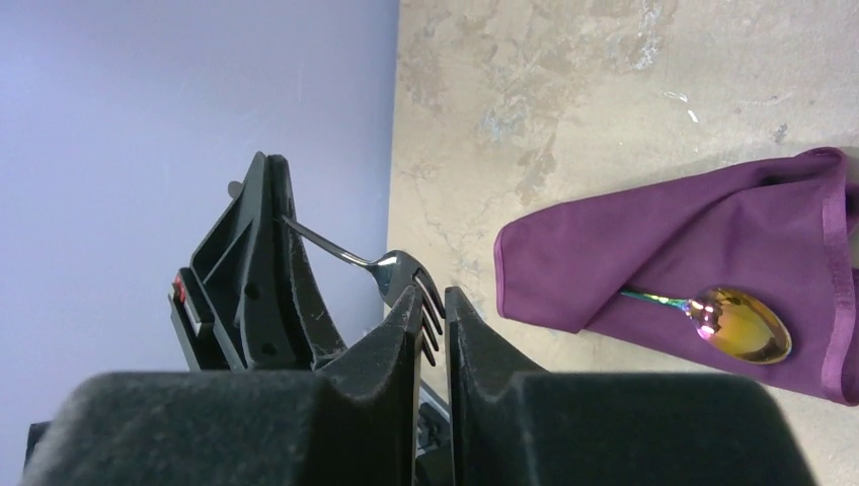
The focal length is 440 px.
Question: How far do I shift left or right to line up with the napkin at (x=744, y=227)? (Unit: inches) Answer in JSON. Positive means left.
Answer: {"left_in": -6.9}

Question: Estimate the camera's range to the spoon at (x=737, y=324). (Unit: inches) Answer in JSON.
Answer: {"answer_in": 10.2}

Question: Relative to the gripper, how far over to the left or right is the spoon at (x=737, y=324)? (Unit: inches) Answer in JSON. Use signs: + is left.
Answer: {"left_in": -7.1}

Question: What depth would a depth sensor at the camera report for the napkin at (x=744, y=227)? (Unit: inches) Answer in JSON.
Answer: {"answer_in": 9.7}

